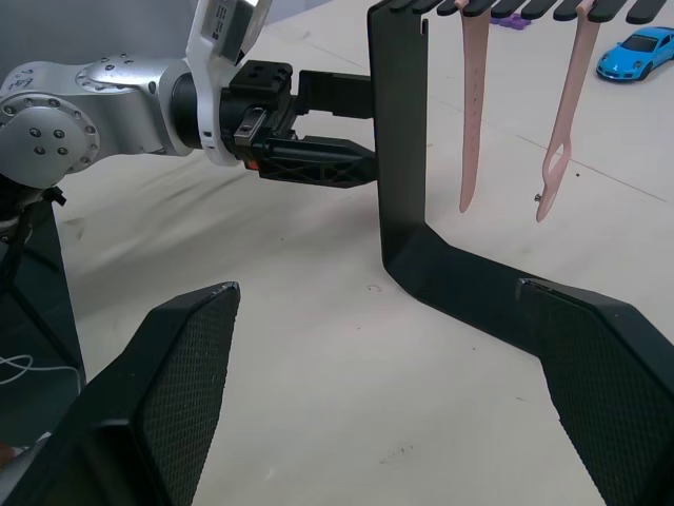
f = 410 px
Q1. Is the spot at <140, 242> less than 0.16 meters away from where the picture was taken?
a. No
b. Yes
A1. a

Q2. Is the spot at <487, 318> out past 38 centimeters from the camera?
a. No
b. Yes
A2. a

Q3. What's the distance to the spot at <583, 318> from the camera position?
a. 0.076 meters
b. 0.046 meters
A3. a

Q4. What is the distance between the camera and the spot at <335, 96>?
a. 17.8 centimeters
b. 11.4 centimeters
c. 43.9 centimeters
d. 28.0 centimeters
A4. d

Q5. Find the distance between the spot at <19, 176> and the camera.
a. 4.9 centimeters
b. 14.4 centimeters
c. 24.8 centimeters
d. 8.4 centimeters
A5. c

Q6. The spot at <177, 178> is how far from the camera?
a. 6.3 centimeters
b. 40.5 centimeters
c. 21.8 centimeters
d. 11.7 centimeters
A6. b

